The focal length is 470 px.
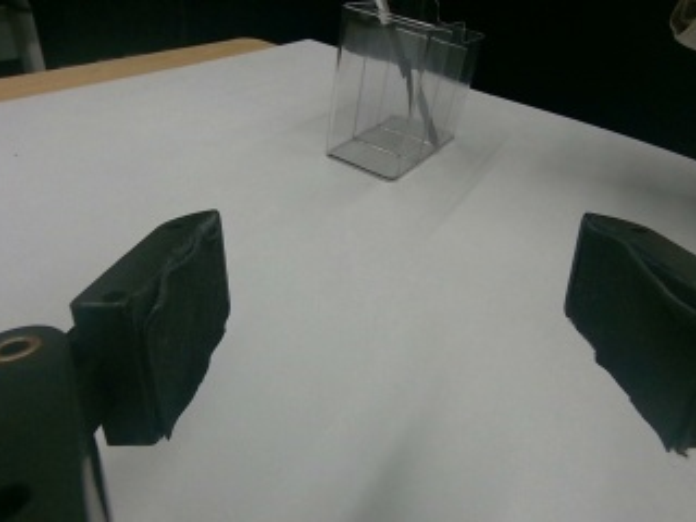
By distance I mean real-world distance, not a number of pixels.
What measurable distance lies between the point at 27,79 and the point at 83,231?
28.7 centimetres

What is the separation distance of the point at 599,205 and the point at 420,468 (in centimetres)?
28.1

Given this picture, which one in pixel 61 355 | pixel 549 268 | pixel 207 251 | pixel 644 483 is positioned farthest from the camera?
pixel 549 268

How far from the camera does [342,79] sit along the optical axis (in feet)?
1.038

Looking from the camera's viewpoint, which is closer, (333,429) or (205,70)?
(333,429)

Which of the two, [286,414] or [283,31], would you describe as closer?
[286,414]

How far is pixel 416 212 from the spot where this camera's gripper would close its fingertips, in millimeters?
205

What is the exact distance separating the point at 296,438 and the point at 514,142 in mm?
372

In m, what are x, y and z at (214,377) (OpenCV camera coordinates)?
(-0.051, 0.045, 0.183)

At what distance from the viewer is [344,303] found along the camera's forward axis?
0.227 m

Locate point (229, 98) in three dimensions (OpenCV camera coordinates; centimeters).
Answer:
(-10.5, -14.4, 42.4)

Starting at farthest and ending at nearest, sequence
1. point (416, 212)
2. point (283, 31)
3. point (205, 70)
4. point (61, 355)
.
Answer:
point (283, 31)
point (205, 70)
point (416, 212)
point (61, 355)

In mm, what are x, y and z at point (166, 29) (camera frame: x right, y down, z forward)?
(-690, -883, 1815)

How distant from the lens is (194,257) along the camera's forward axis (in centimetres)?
8.8

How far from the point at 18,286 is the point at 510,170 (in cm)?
33.9

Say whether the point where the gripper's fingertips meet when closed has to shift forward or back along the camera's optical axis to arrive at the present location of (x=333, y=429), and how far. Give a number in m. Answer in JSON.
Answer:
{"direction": "forward", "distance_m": 0.065}

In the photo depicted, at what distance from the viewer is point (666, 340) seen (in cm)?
7.5

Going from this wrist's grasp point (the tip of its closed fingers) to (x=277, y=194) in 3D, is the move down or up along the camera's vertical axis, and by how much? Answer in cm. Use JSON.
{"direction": "up", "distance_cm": 3.7}

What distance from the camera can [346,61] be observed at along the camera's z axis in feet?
1.016

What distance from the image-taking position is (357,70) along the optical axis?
0.310 metres

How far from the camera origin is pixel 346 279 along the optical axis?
0.243 metres

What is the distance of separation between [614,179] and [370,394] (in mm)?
337

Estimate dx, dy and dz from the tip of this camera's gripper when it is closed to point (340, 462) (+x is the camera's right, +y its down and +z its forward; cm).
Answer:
(-1.1, 7.4, 5.5)

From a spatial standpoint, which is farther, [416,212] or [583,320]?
[416,212]

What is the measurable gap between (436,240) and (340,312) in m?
0.091

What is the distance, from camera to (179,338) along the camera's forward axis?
83mm

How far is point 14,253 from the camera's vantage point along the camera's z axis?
8.76 inches
